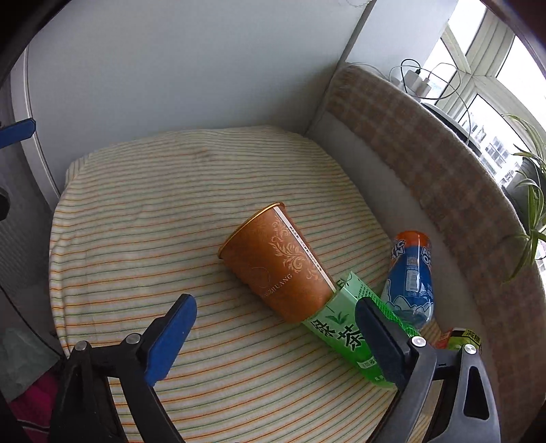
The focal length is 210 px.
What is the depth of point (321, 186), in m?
0.322
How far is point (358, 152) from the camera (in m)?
0.380
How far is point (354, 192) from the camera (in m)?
0.343
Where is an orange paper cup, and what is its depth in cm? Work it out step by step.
Position in the image: (268, 253)
Edge pixels: (244, 223), (323, 306)
Size in the image = sqrt((323 - 244)**2 + (306 - 223)**2) = 115 px
Actual size ~ 8.5 cm
Distance from the camera = focal length * actual size / size in the image = 210 * 8.5 / 115 = 15.5 cm
